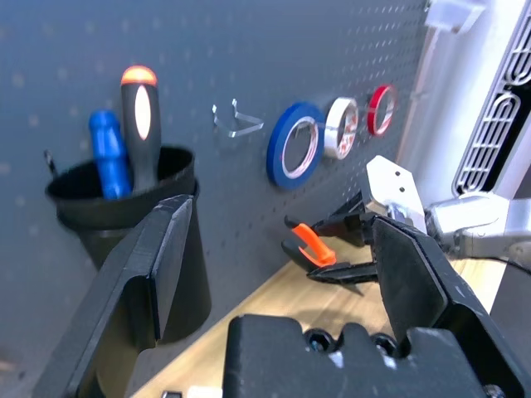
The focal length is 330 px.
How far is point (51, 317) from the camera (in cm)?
25.3
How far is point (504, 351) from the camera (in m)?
0.07
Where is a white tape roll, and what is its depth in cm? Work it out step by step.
Location: (343, 108)
Opposite edges: (335, 157), (346, 98)
Size in the image = sqrt((346 - 335)**2 + (157 - 98)**2) = 60 px
True size ~ 8.4 cm
Depth = focal length * true size / size in the image = 330 * 8.4 / 60 = 46.2 cm
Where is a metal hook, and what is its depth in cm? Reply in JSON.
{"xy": [259, 123], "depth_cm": 36.0}
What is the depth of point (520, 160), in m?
0.86
